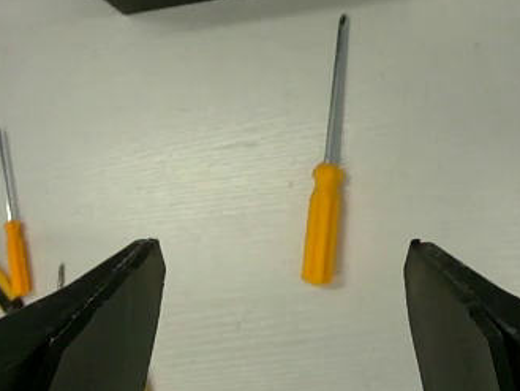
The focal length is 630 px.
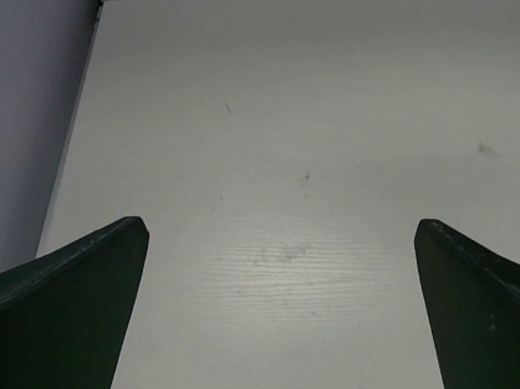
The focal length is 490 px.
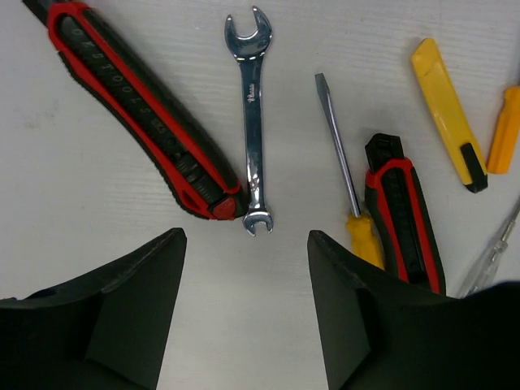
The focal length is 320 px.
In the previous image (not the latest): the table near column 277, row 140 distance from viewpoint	549 mm.
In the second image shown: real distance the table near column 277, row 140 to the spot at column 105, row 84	245 mm.
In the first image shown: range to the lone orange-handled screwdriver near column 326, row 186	357 mm.
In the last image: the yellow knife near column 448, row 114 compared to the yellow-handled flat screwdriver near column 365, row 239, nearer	The yellow knife.
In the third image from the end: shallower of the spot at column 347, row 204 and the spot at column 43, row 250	The spot at column 347, row 204.
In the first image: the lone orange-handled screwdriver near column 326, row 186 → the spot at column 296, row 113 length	53 mm.
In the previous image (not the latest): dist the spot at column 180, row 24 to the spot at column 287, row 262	363 mm.
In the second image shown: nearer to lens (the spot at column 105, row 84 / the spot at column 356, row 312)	The spot at column 356, row 312.
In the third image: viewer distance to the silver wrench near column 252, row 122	184 mm.
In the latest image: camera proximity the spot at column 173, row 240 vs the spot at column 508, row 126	The spot at column 173, row 240.
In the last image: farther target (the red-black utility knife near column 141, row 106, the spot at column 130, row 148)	The spot at column 130, row 148.
